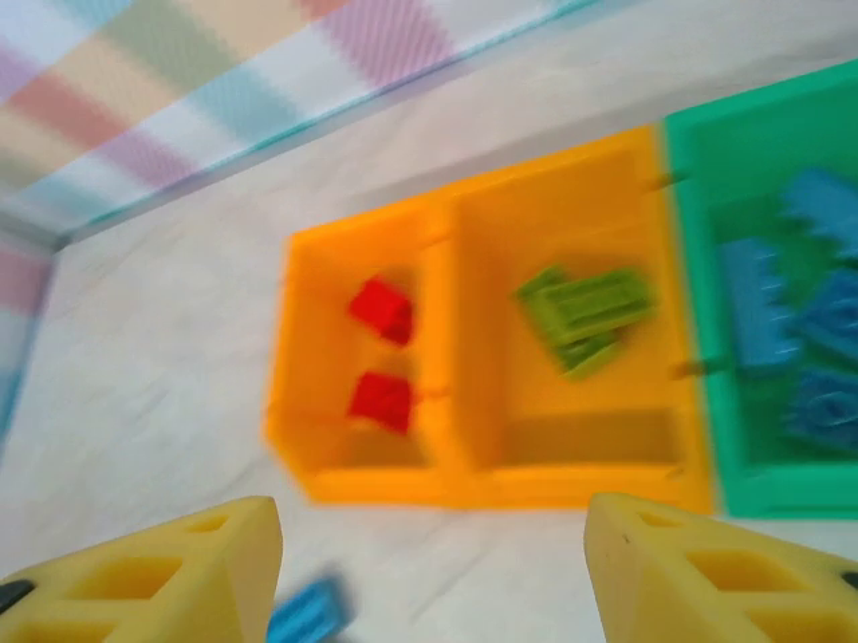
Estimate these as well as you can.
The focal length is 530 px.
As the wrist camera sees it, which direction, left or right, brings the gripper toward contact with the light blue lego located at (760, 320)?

right

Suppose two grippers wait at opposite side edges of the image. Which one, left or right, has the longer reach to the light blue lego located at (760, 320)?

left

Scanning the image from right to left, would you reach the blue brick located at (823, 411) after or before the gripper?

before

